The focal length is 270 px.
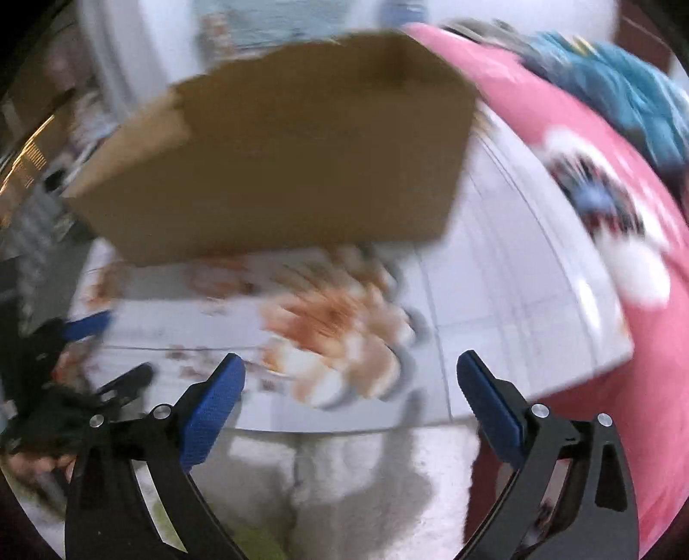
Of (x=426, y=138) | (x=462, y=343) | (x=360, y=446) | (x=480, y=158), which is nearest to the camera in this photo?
(x=426, y=138)

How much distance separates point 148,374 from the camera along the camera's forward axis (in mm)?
166

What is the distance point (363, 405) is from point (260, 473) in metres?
0.084

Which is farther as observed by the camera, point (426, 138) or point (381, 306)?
point (381, 306)

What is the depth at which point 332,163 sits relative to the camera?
12.8 cm

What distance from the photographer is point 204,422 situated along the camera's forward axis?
6.9 cm

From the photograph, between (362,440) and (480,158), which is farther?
(480,158)

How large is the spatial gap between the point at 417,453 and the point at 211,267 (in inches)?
8.44

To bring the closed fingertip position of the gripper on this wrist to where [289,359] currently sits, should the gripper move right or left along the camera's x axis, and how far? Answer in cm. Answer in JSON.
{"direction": "left", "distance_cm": 4.3}

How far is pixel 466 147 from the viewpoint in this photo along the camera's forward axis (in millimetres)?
117

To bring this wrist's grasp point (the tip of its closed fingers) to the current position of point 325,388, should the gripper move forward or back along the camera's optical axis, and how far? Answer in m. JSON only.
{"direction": "forward", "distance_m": 0.028}

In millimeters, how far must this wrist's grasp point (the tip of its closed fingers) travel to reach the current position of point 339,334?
45

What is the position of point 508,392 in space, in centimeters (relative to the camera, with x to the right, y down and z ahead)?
(5.5, 3.8, 7.5)

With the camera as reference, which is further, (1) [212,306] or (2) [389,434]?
(1) [212,306]

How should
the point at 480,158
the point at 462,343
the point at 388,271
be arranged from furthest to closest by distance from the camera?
the point at 480,158
the point at 388,271
the point at 462,343

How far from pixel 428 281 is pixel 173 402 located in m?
0.216

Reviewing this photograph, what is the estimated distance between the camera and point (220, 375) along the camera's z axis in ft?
0.287

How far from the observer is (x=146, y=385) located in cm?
16.3

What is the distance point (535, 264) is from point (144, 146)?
0.382 metres

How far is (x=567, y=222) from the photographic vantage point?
17.3 centimetres

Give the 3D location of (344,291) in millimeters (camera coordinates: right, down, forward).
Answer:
(-6, 6, 186)

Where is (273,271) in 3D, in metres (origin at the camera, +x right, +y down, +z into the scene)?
(-0.062, -0.009, 0.200)

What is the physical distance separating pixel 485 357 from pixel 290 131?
0.566 ft

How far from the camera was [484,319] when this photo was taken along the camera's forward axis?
164 mm

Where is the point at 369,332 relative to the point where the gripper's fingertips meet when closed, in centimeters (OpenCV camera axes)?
(1.0, -0.4, 4.2)

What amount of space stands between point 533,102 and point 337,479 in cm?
50.2

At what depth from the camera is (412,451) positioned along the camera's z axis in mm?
133
